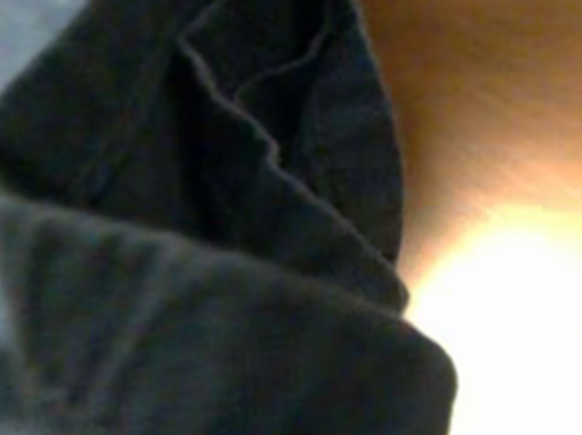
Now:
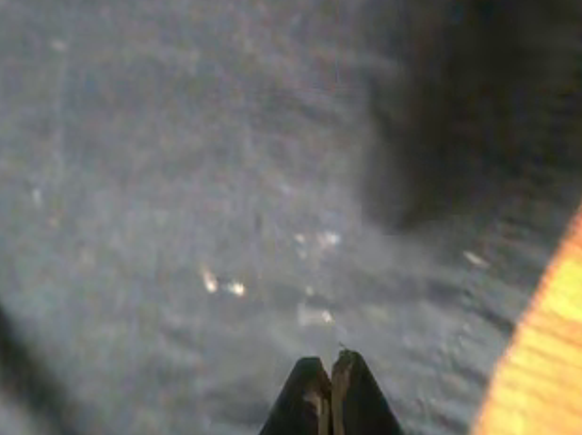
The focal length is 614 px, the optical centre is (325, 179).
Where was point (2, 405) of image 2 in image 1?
out of view
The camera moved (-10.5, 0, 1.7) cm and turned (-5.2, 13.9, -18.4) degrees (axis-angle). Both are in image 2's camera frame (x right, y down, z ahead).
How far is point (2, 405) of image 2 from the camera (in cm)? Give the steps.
Match in image 1: out of view, so can't triangulate
Depth by eye ≈ 17.3 cm
